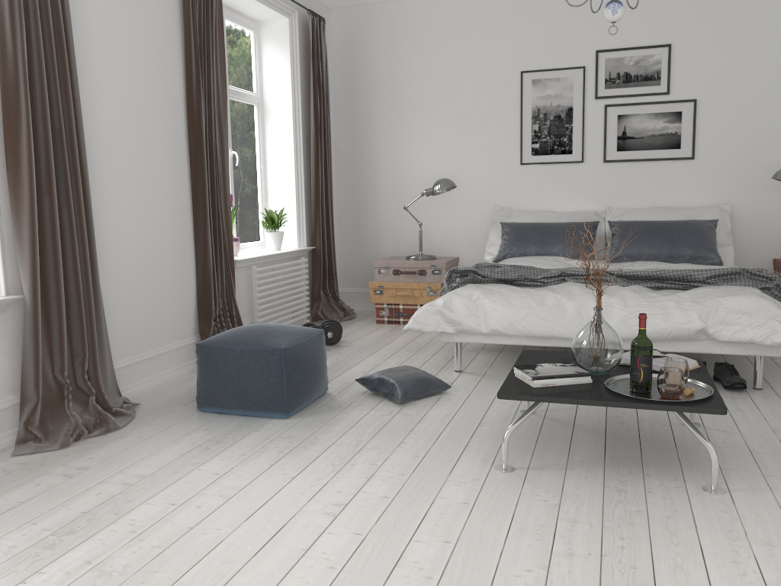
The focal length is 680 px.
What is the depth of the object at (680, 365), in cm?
267.8
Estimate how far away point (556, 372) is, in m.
2.817
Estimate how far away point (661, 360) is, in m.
3.008
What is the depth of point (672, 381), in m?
2.481
